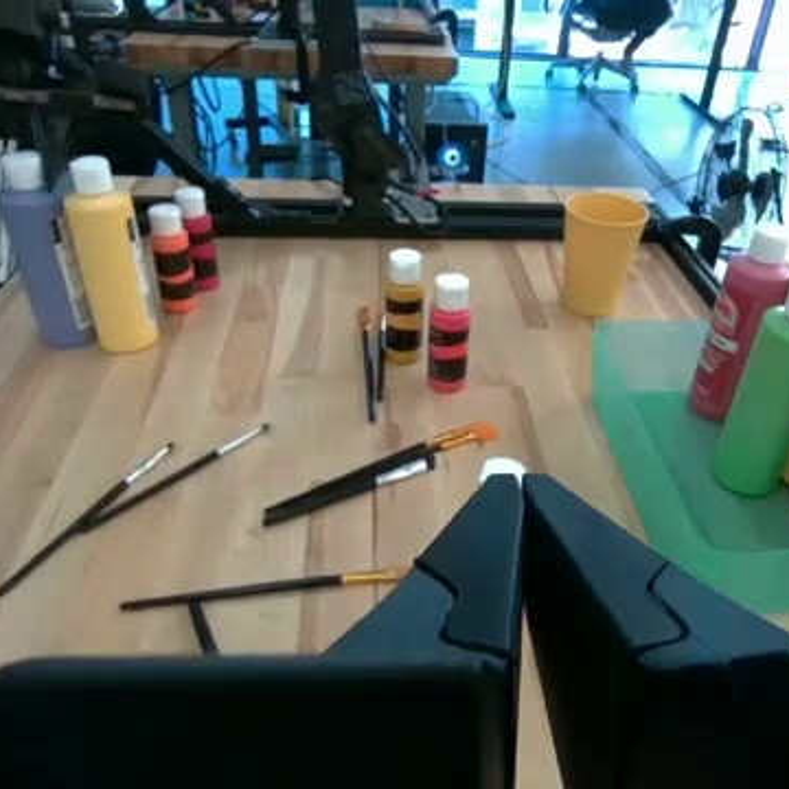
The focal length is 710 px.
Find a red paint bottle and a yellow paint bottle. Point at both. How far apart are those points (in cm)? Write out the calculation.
Red paint bottle: at (448, 364), depth ≈ 58.2 cm
Yellow paint bottle: at (101, 220), depth ≈ 55.0 cm
Gap in the image plane ≈ 29.2 cm
Depth gap = 58.2 − 55.0 = 3.2 cm
Total distance = √(gap in the image plane² + depth gap²) = √(29.2² + 3.2²) = 29.4 cm
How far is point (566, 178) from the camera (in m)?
3.19
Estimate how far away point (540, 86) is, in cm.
459.8
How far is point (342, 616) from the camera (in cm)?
40.9
